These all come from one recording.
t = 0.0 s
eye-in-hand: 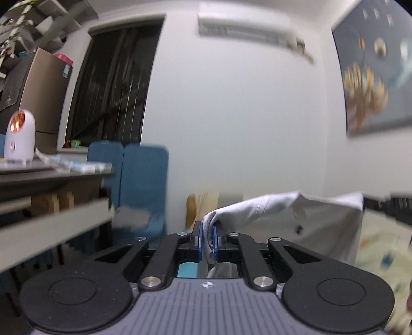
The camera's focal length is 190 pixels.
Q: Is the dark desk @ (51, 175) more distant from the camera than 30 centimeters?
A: Yes.
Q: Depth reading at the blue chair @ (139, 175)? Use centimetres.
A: 140 centimeters.
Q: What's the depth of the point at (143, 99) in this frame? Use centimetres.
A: 151 centimeters.
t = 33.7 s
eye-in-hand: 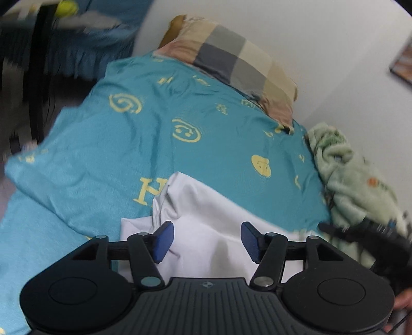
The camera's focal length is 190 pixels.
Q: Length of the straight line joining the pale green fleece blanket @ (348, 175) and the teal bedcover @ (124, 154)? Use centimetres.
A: 65 centimeters.
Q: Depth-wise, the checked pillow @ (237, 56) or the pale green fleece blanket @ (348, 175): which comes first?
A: The pale green fleece blanket.
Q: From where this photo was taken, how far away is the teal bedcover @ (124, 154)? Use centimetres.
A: 26 centimeters.
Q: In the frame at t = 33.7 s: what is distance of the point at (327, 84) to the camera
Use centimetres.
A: 103 centimeters.
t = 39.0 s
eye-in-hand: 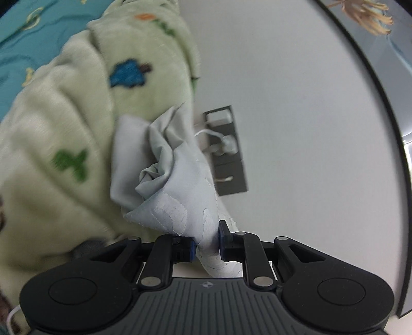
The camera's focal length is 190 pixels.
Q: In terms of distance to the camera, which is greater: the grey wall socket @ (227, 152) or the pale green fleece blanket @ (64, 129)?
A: The grey wall socket.
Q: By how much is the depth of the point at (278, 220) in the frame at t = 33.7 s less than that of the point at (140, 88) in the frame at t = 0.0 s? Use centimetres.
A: 113 centimeters.
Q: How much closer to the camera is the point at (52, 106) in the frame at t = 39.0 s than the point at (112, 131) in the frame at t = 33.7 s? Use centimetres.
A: 16 centimeters.
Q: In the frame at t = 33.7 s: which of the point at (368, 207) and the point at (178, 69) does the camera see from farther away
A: The point at (178, 69).
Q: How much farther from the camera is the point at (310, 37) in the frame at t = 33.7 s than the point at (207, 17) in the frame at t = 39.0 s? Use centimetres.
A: 22 centimeters.
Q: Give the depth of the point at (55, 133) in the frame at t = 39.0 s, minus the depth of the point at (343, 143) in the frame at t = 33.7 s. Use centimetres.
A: -57 centimeters.
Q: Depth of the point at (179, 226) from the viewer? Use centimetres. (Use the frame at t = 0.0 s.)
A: 148 centimeters.
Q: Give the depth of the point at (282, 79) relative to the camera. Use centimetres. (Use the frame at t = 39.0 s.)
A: 48 centimeters.
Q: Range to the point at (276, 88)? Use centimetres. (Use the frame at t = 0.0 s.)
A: 141 centimeters.
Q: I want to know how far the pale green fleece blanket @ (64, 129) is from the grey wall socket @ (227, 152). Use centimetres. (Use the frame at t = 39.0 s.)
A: 41 centimeters.
